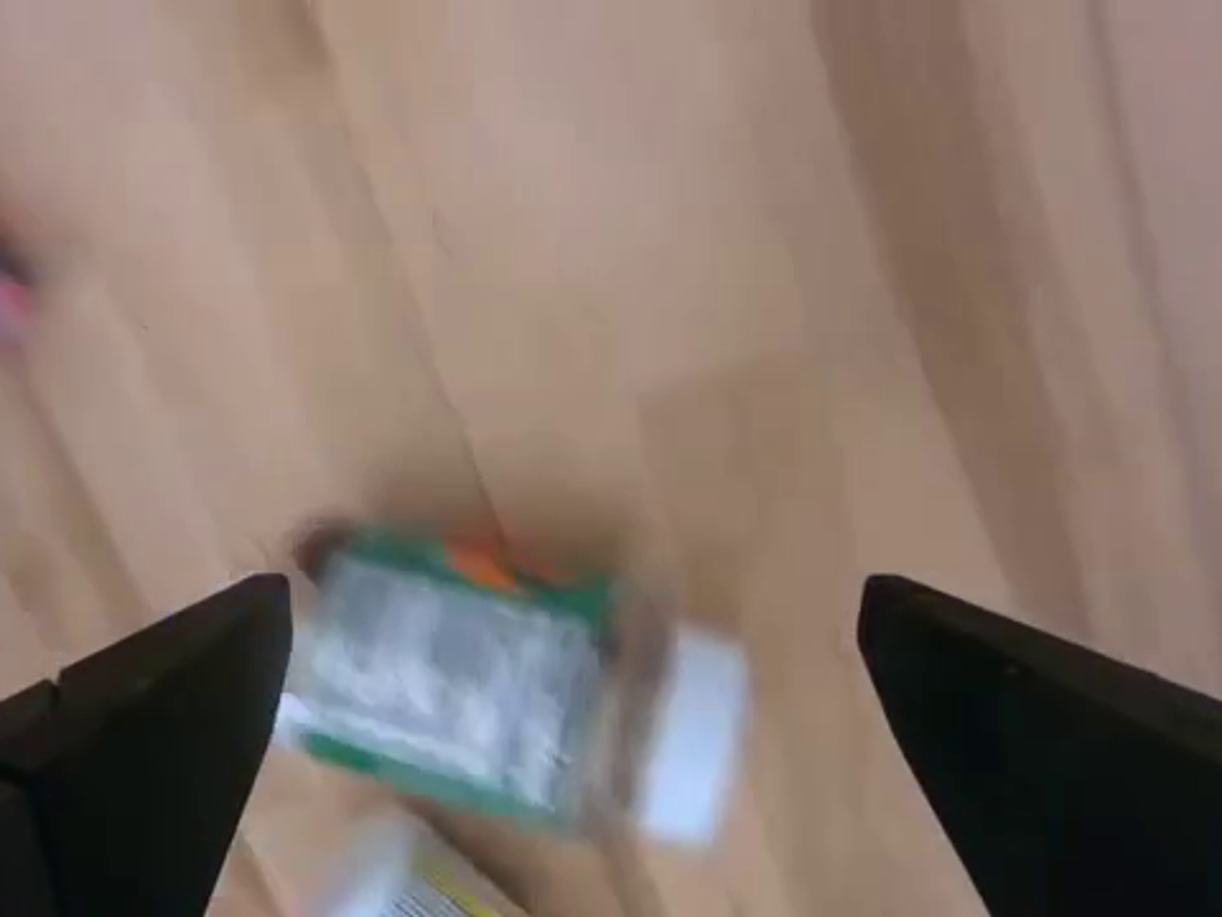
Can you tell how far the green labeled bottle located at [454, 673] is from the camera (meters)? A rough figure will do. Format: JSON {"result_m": 0.18}
